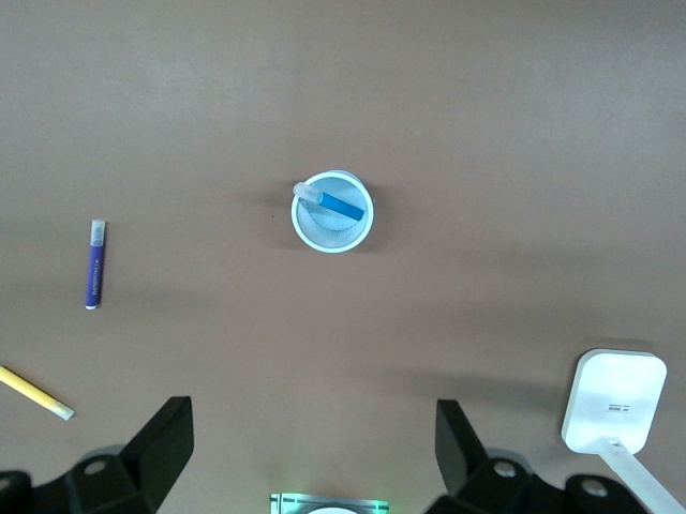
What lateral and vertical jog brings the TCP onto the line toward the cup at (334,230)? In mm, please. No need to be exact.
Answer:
Right 0 millimetres / up 51 millimetres.
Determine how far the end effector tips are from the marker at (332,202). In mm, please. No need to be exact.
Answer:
Around 345 millimetres.
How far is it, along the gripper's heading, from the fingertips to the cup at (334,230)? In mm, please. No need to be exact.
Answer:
Around 398 millimetres.
